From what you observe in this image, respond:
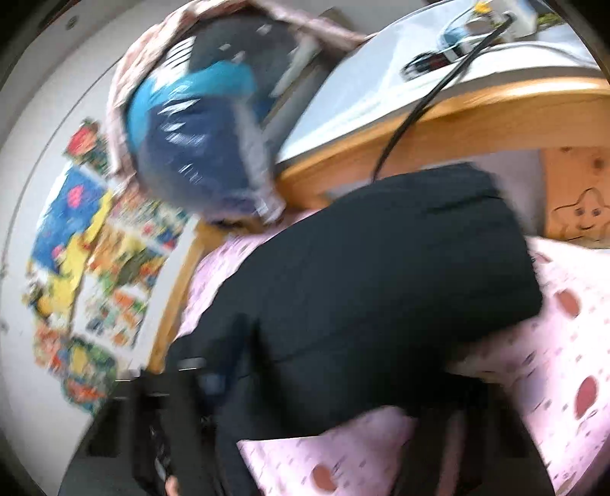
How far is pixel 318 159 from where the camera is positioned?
25.0 centimetres

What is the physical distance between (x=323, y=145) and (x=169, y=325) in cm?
97.0

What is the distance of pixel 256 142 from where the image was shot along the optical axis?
280mm

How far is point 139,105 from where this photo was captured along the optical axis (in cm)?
24.1

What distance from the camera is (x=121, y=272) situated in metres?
0.80

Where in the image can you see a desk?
[381, 87]

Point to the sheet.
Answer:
[572, 343]

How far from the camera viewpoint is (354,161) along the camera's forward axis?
0.23 meters

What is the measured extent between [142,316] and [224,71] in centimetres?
102.4

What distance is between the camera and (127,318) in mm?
809

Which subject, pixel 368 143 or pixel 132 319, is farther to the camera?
pixel 132 319

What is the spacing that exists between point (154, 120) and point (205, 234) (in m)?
0.76

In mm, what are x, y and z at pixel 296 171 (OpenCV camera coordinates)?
(-14, -108, 281)

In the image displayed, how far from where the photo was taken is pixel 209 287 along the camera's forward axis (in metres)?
0.39

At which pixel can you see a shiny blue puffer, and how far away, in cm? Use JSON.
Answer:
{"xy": [198, 145], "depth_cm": 25.4}

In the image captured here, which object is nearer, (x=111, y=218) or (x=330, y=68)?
(x=330, y=68)

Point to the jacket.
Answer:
(381, 267)

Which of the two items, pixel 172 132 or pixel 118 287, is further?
pixel 118 287

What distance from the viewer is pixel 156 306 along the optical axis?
890mm

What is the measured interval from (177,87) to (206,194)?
0.17m

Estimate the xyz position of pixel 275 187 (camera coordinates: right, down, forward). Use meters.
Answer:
(-0.042, -0.093, 0.304)
